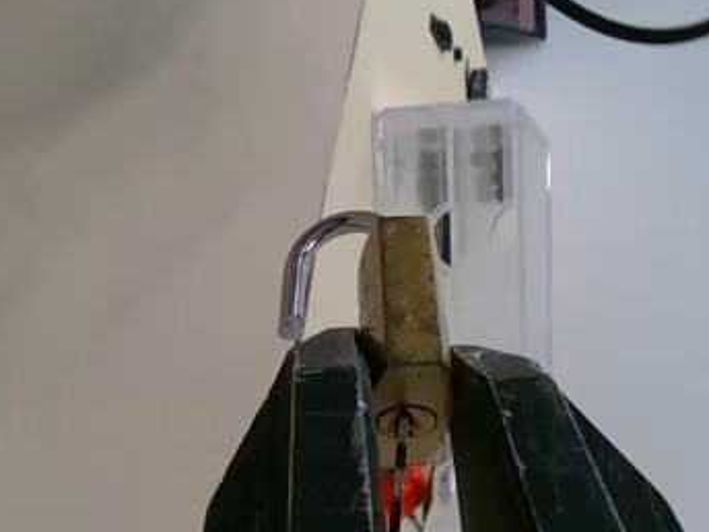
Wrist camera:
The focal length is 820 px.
Subtracting the depth of pixel x=163, y=345 from that of pixel x=359, y=19 gives 22.5 centimeters.
Subtracting the depth of pixel x=320, y=510 from that of the brass padlock at x=409, y=320 gives 3.6 centimeters.
Subtracting the depth of pixel x=281, y=411 from that of pixel x=66, y=165 gives 12.1 centimeters.
